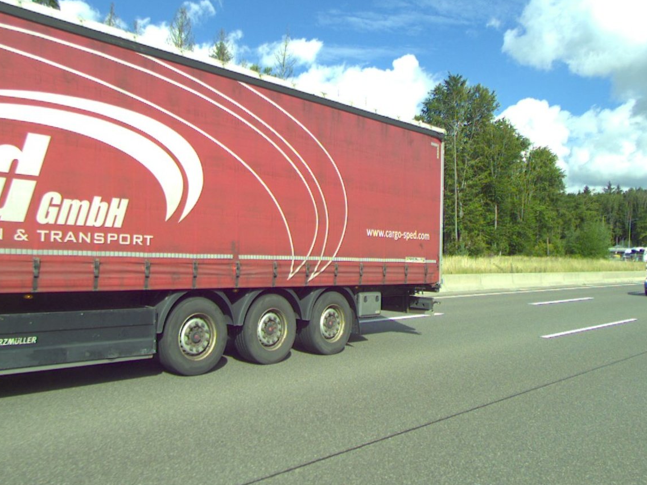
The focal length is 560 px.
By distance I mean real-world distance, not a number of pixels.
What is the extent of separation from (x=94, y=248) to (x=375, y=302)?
17.0ft

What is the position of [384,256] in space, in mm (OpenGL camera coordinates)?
(1039, -240, -9910)

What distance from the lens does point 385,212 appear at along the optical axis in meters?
9.87

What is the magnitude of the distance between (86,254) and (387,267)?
5328 millimetres

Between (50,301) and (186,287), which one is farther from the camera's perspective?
(186,287)

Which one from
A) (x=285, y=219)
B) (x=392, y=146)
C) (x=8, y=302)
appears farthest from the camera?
(x=392, y=146)

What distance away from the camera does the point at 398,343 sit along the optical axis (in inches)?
401

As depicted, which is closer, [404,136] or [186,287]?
[186,287]

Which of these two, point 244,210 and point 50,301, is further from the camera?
point 244,210

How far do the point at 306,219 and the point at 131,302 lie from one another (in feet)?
9.65

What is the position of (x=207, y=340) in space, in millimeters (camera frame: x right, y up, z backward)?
(-1519, -1244, -7289)

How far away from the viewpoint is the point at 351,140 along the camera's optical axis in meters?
9.24

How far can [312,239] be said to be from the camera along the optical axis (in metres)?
8.50

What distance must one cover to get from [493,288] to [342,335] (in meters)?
20.6

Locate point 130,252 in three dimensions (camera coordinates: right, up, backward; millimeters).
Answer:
(-2193, -104, -6221)

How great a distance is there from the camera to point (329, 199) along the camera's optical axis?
347 inches

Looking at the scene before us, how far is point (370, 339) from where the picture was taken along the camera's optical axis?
34.6 feet

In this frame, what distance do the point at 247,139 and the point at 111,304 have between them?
2.78 metres

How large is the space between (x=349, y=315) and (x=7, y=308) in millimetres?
5321

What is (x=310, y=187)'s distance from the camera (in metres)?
8.48

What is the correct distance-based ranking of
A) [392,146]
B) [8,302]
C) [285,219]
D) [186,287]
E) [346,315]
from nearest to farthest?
[8,302] < [186,287] < [285,219] < [346,315] < [392,146]

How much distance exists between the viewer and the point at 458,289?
26.2 meters

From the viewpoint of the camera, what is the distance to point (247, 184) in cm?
758
